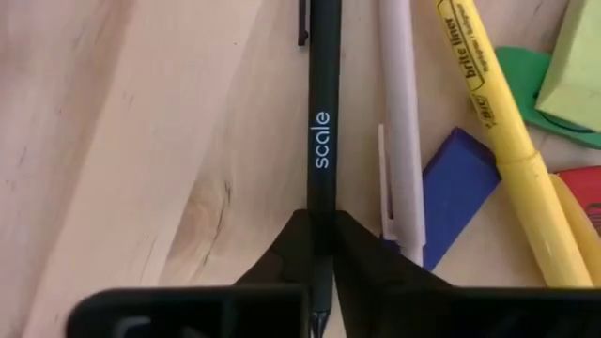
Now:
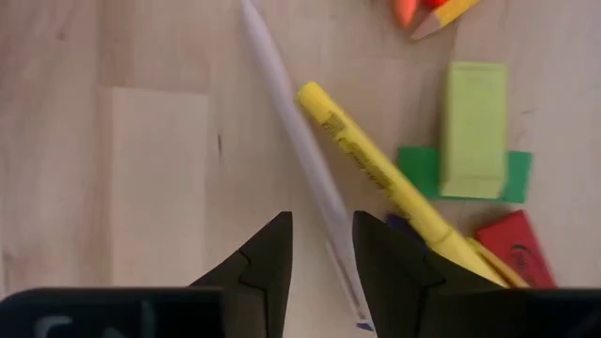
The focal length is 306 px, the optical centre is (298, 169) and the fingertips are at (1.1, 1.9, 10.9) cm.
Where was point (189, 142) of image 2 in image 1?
out of view
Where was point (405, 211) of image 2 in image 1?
[490, 114]
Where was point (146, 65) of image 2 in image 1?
out of view
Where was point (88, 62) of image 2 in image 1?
out of view
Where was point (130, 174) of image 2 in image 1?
out of view
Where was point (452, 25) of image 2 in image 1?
out of view
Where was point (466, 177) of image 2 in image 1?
[578, 88]
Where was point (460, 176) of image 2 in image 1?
[572, 85]
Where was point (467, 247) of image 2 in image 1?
[547, 179]
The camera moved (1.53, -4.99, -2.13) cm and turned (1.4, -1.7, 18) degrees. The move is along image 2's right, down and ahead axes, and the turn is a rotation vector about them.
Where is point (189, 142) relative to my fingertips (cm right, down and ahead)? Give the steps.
In image 1: out of view, so can't triangulate
Depth ≈ 12.2 cm
Right of the camera = (x − centre x) × depth / focal length = (189 − 298) × 12.2 / 306 = -4.3 cm
Down from the camera = (y − centre y) × depth / focal length = (142 − 169) × 12.2 / 306 = -1.1 cm
Offset = (right, down, depth) − fingertips = (-4.3, -1.1, 12.2) − (1.1, 1.9, 10.9) = (-5.4, -3.0, 1.3) cm
If I closed now, would that point be between the fingertips? no
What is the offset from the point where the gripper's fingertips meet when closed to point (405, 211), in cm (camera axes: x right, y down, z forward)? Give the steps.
In image 1: (490, 114)
Lens distortion: small
Corrected for the turn = (490, 114) rotated by (-1.4, 1.7, -18) degrees = (476, 62)
Shift in y = 62 − 211 = -149 px
Pixels from centre = 62 − 169 = -107 px
Depth = (focal length × move down − pixels from centre × move ahead) / shift = (306 × (-4.99) − (-107) × (-2.13)) / (-149) = (-1526.94 − 227.91) / (-149) = -1754.85 / (-149) = 11.8 cm
Right of the camera = (x − centre x) × depth / focal length = (405 − 298) × 11.8 / 306 = 4.1 cm
Down from the camera = (y − centre y) × depth / focal length = (211 − 169) × 11.8 / 306 = 1.6 cm
Offset = (right, down, depth) − fingertips = (4.1, 1.6, 11.8) − (1.1, 1.9, 10.9) = (3.0, -0.3, 0.9) cm
If I closed now, would that point be between the fingertips? maybe
